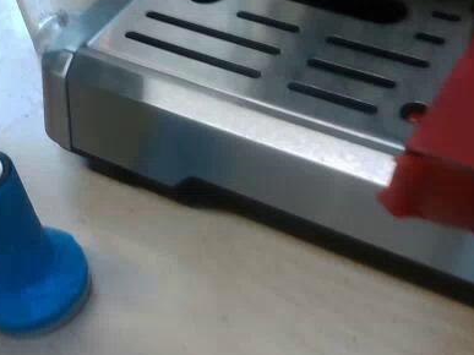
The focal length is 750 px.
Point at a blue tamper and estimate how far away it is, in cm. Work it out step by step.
Location: (17, 256)
Edges: (1, 152), (39, 331)
Size in the image = √((39 - 1)² + (331 - 152)²) = 183 px
Actual size ≈ 7.3 cm
Depth = focal length · actual size / size in the image = 750 · 7.3 / 183 = 29.9 cm
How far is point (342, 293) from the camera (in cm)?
29.8
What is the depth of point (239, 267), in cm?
31.2
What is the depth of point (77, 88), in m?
0.32
